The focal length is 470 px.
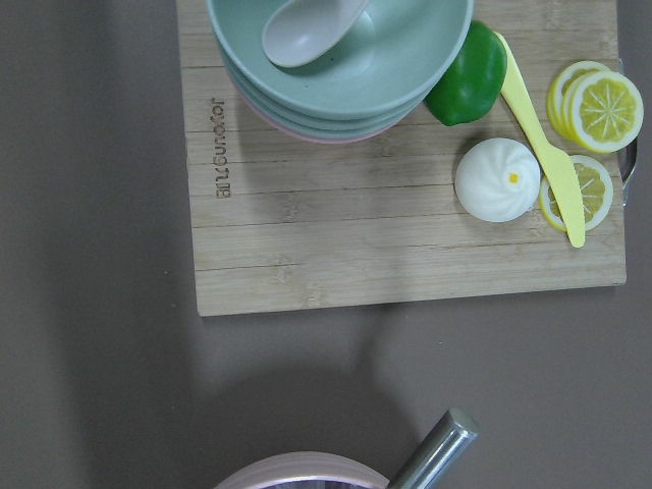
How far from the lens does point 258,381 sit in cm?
36.0

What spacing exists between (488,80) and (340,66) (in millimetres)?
97

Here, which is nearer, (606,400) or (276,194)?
(276,194)

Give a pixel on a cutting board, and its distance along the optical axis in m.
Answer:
(409, 246), 0.350 m

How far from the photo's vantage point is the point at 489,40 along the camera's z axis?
303mm

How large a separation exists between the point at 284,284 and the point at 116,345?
0.134 meters

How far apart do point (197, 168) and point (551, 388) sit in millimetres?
327

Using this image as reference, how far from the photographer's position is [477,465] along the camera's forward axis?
1.244ft

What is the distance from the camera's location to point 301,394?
36.4 cm

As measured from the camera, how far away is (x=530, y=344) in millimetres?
379

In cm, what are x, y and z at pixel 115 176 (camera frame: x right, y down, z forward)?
(-15.4, -4.8, 34.4)

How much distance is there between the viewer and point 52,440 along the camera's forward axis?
1.142ft

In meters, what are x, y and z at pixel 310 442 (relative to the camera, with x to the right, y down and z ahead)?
(-0.013, 0.155, 0.366)

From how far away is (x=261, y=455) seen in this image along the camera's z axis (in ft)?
1.191

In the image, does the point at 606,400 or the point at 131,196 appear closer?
the point at 131,196

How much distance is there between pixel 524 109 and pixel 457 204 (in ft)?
0.278

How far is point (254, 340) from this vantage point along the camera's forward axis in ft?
1.176

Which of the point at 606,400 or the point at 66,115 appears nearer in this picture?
the point at 66,115
